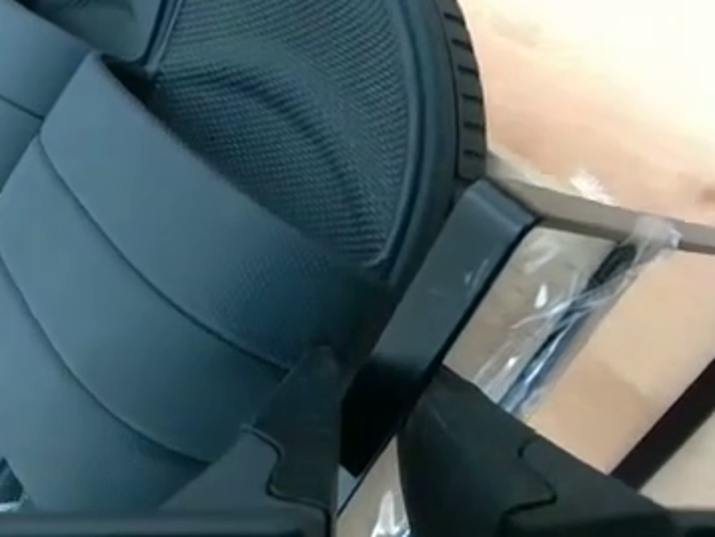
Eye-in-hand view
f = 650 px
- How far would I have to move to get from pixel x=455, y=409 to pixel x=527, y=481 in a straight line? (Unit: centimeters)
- Around 1.8 centimeters.
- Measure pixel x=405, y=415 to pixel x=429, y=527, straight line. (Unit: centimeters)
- Around 1.6 centimeters.
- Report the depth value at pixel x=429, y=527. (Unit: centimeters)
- Around 8.3 centimeters.
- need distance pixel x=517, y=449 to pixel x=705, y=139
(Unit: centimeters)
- Around 20.9 centimeters.
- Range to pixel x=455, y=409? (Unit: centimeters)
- Around 8.2 centimeters.
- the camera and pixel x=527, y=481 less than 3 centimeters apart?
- No.
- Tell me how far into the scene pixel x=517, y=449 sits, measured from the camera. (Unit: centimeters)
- Around 7.1 centimeters.
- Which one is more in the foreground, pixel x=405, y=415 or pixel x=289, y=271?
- Pixel x=405, y=415.
